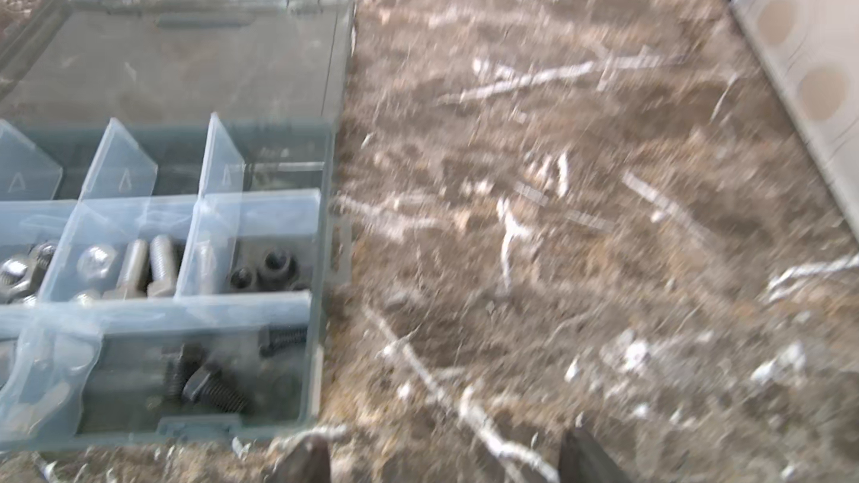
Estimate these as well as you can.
(1) How far apart are the jaw tips and the silver screws at (143, 266)?
A: 0.277 m
B: 0.408 m
C: 0.188 m
Solution: A
(2) If the gripper were to line up with the silver hex nuts, would it shift left or right?
A: left
B: right
Solution: A
(3) How far am I from the containers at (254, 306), measured at the fingertips?
A: 0.394 m
B: 0.863 m
C: 0.180 m
Solution: C
(4) How far does the black screws at (210, 383) sit from the gripper fingertips?
A: 0.774 m
B: 0.204 m
C: 0.397 m
D: 1.510 m
Solution: B
(5) How much does the wrist need to advance for the fingertips to be even with the silver hex nuts?
A: 0.169 m
B: 0.107 m
C: 0.267 m
D: 0.068 m
Solution: A
